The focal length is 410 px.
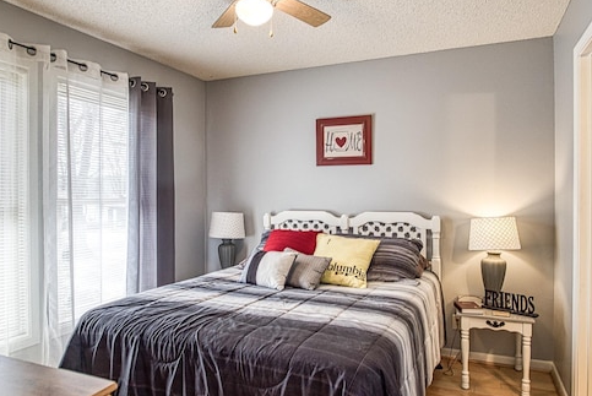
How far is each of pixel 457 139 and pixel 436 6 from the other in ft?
3.74

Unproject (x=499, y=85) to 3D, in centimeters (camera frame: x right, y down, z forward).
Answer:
(163, -90, 343)

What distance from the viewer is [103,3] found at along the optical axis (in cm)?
266

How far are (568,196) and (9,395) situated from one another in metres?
3.02

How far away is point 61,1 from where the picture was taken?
2.64 metres

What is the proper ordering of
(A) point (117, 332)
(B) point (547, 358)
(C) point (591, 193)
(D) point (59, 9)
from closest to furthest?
1. (A) point (117, 332)
2. (C) point (591, 193)
3. (D) point (59, 9)
4. (B) point (547, 358)

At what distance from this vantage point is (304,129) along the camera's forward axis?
4.08m

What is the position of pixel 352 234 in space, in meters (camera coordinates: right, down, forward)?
(0.48, 0.32, 3.60)

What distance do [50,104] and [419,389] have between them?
292 cm

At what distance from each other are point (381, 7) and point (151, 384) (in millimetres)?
2628

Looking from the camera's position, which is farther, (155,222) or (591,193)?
(155,222)

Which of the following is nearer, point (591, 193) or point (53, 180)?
point (591, 193)

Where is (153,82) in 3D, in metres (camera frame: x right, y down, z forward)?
(-1.27, -1.02, 3.68)

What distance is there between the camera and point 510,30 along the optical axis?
10.4ft

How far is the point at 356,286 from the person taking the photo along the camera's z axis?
111 inches

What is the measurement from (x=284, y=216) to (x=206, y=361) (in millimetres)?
2366

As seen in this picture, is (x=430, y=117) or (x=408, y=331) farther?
(x=430, y=117)

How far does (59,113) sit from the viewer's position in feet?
9.34

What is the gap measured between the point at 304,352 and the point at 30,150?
7.46 feet

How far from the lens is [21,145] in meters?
2.63

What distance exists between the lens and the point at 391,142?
3743 mm

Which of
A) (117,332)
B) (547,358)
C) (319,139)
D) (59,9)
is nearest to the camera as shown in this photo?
(117,332)

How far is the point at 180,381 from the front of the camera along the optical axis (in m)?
1.80
